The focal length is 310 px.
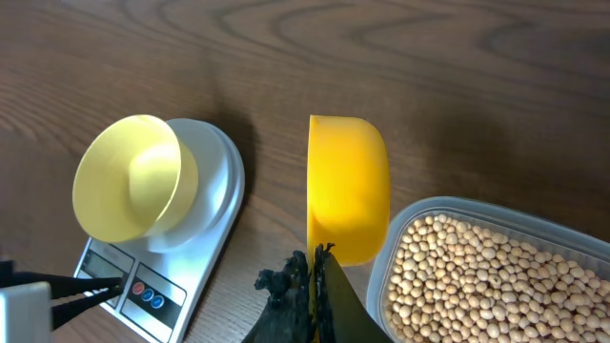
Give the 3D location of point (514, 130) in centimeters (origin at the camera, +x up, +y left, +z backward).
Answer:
(3.6, -19.1, -27.7)

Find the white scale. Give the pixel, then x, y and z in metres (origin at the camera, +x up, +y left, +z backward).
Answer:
[214,181], at (-0.011, 0.084, -0.300)

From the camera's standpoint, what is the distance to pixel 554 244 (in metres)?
0.199

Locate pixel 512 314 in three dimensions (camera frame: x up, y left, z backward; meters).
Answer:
(-0.092, -0.133, -0.194)

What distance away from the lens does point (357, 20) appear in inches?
14.07

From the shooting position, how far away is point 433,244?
0.218m

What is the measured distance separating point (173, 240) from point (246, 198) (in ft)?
0.266

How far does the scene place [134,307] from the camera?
309mm

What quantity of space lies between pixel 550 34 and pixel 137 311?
48.5 cm

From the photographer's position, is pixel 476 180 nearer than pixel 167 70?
Yes

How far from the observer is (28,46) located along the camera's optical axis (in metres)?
0.523

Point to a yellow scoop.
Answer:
(348, 186)

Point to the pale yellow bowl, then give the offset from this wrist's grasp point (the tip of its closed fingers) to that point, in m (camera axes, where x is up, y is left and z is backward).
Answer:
(129,177), offset (0.027, 0.183, -0.232)

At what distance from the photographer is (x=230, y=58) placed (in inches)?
15.45

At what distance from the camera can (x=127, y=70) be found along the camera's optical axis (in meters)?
0.438

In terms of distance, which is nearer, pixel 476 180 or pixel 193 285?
pixel 476 180

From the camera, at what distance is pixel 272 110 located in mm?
353

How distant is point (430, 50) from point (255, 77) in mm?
197

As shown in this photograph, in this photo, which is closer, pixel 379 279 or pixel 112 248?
pixel 379 279

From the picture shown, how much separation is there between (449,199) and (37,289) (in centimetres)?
26.5
